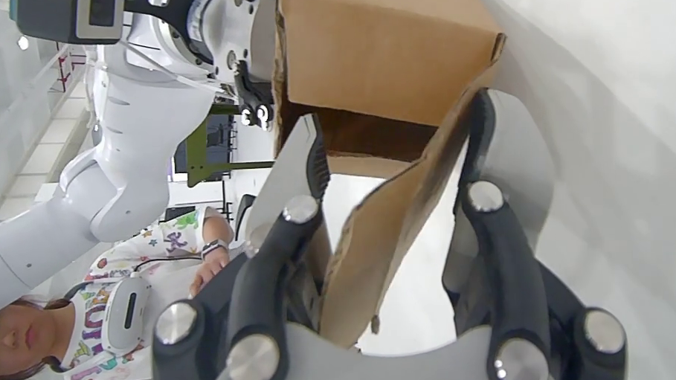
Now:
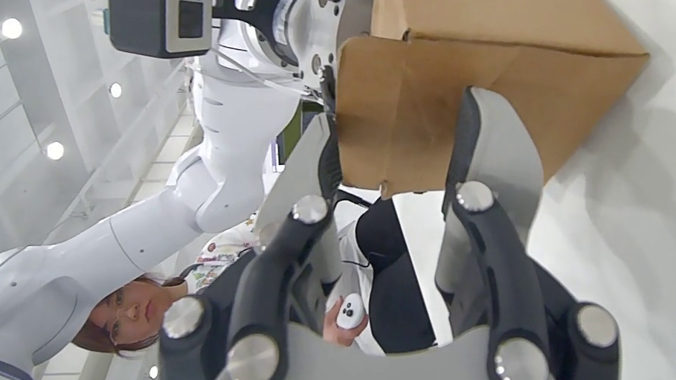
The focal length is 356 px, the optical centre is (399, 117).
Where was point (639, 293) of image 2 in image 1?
hidden
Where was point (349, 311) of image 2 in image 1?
hidden
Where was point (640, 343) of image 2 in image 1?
hidden
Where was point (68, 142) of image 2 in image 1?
out of view
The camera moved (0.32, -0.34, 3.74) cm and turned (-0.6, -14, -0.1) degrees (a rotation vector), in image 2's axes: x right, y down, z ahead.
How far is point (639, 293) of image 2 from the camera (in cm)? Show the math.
In image 1: hidden, so can't triangulate
Estimated depth ≈ 12.3 cm
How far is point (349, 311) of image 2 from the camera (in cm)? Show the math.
In image 1: hidden, so can't triangulate
Estimated depth ≈ 82.7 cm
